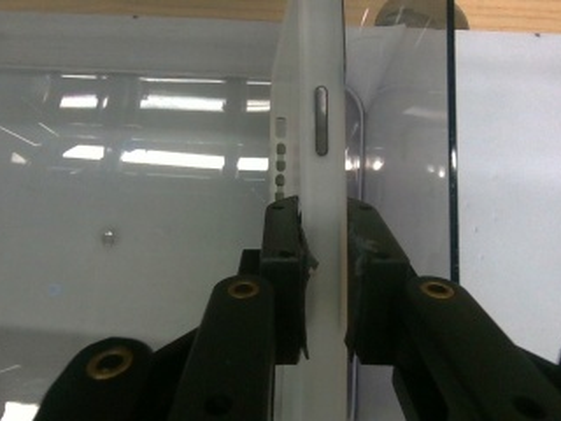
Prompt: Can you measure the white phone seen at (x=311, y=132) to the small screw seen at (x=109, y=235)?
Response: 0.128 m.

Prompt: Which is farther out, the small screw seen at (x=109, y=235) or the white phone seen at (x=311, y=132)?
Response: The small screw.

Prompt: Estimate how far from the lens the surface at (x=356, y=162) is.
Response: 0.174 m.

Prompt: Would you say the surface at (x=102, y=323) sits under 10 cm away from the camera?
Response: No.

